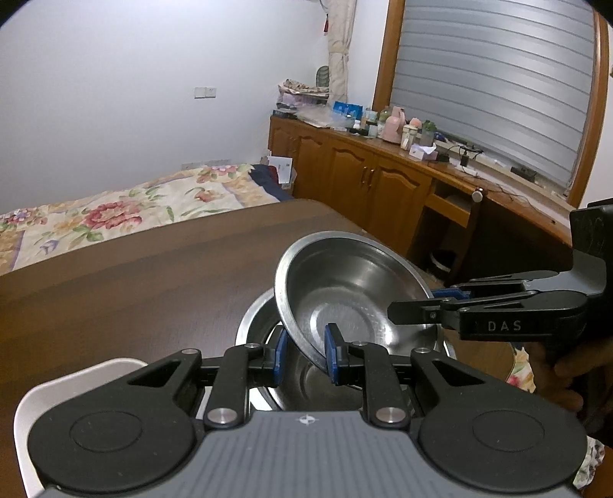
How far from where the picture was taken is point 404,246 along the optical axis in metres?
1.435

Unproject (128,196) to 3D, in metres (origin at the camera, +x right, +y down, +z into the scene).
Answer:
(-0.828, -0.328, 1.086)

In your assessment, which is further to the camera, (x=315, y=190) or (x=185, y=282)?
(x=315, y=190)

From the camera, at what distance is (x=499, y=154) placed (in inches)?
49.75

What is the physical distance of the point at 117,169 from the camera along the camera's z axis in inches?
63.86

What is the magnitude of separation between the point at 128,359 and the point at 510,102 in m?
1.837

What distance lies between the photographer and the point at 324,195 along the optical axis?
1.861 meters

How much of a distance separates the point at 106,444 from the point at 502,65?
1.908 meters

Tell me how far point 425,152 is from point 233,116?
4.855ft

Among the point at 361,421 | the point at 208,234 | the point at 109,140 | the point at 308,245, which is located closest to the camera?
the point at 361,421

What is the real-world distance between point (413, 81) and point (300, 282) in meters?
1.964

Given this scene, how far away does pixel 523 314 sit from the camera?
0.131 meters

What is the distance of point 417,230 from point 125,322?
4.451ft

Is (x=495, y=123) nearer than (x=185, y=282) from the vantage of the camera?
No

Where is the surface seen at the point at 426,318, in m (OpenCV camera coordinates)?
(0.081, 0.035, 0.188)

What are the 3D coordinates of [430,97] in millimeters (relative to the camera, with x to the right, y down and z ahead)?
(773, -1098, 1487)

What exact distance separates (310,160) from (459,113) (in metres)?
1.059

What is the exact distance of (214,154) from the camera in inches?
80.57

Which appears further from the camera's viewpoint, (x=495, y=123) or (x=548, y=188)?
(x=495, y=123)

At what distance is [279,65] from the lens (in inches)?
74.02

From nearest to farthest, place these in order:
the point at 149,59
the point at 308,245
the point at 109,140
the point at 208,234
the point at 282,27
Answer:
the point at 308,245
the point at 208,234
the point at 149,59
the point at 109,140
the point at 282,27

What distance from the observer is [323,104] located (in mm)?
1976

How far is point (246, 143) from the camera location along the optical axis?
215.6 centimetres
